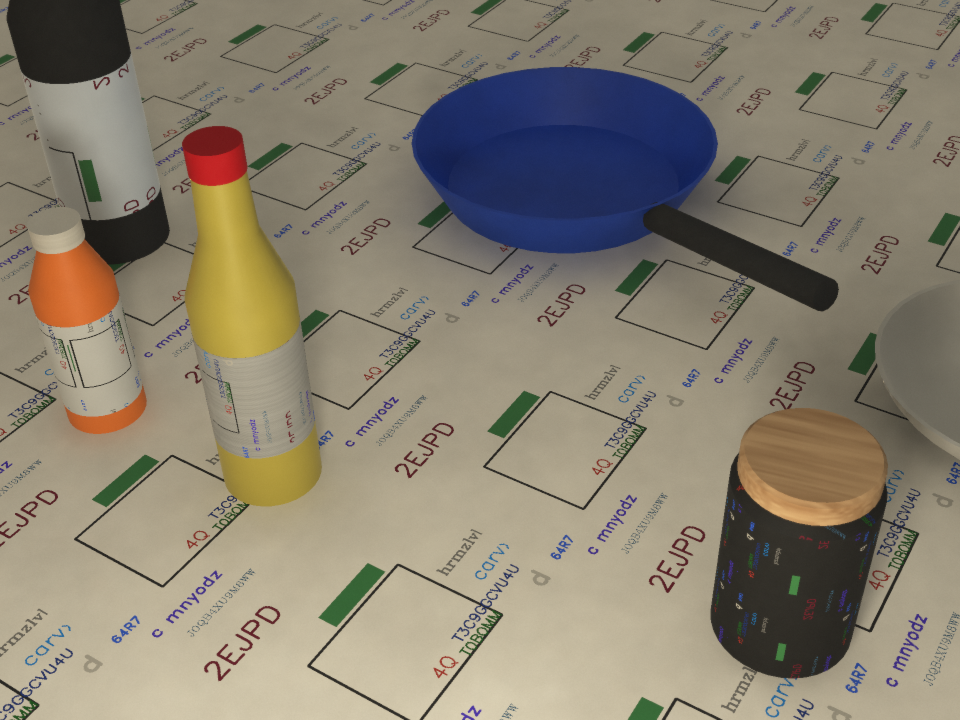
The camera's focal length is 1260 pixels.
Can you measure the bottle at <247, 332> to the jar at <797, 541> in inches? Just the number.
11.8
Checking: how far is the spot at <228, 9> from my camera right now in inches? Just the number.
51.2
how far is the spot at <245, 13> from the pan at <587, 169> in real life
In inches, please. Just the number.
18.3
